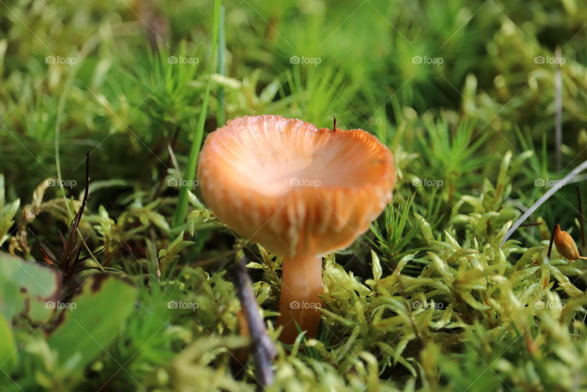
- The dark twig on ground seen at [255, 325] — depth?
- 0.14 metres
- Does the spot at pixel [353, 209] or the twig seen at [558, 111] sit farther from the camera?
- the twig seen at [558, 111]
- Does the mushroom stem seen at [300, 296] sit beyond the 0.29 metres mark from the camera? (yes/no)
- no
- Is the green leaf seen at [93, 320] more in the foreground than the spot at pixel [32, 33]? (yes/no)
- yes
- How far off is the spot at pixel [342, 332] from whoever took this picture?
- 0.15 metres
- Tell me the distance from the viewpoint to the spot at pixel [466, 236].
- 0.18 metres
